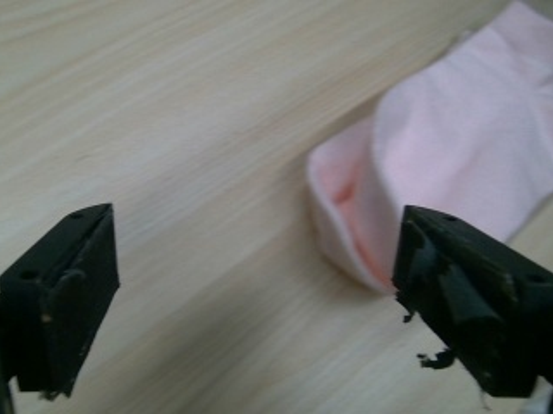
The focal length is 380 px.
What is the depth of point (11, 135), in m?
0.155
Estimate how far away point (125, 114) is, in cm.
16.5
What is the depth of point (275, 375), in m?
0.133
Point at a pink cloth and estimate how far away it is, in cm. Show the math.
Location: (470, 144)
Opposite edges: (408, 79), (515, 228)
Span in the image = √((515 − 408)² + (228 − 79)²) = 183 px
Physical span ≈ 8.5 cm
Distance from the camera = focal length × physical span ÷ span in the image = 380 × 8.5 ÷ 183 = 17.7 cm
